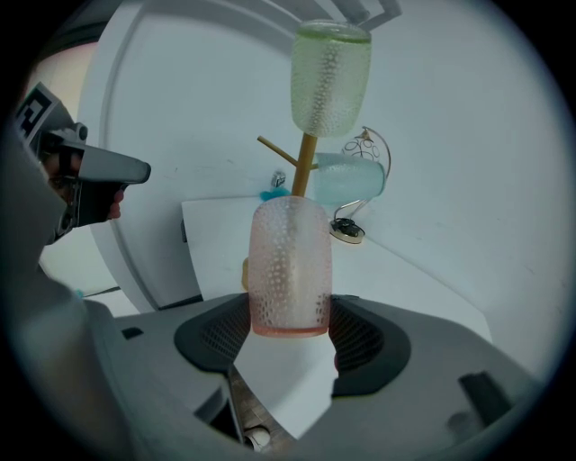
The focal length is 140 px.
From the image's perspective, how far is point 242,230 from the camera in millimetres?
408

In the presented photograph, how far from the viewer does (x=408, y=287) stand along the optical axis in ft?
0.964

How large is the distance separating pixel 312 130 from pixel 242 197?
2.058ft

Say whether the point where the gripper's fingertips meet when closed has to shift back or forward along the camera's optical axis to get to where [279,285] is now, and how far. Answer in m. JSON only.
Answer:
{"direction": "back", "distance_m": 0.028}

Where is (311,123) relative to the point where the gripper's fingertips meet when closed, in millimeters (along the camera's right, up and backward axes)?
(30, 154, -8)

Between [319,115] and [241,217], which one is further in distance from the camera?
[241,217]

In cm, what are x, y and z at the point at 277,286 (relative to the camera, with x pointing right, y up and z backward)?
(-0.7, -3.7, -7.8)

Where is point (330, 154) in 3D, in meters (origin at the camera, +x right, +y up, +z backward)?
(0.057, 0.097, -0.167)

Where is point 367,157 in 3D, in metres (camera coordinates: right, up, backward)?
(0.238, 0.209, -0.350)

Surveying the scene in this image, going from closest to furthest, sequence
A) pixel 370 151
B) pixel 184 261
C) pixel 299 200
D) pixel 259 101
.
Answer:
1. pixel 299 200
2. pixel 370 151
3. pixel 259 101
4. pixel 184 261

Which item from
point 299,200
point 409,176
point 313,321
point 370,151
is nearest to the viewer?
point 313,321

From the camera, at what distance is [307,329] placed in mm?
71

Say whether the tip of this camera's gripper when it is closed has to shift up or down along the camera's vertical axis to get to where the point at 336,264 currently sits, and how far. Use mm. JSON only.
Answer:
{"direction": "down", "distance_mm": 50}

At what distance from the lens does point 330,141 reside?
1.928ft

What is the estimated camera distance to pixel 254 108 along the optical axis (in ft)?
1.664

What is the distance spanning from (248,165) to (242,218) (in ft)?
1.050

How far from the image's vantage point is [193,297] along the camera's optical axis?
705 mm

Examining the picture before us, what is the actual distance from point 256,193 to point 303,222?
69.1 centimetres

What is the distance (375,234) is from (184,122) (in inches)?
35.47

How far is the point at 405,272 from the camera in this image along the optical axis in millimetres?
360

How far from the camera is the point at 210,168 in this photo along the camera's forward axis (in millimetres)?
524

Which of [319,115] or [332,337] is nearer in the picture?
[332,337]

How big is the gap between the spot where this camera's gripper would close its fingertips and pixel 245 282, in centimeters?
15.2

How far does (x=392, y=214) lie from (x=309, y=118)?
0.522 metres

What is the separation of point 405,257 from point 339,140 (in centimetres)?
58.6

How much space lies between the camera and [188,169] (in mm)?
466

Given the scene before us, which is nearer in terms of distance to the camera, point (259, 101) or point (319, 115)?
point (319, 115)
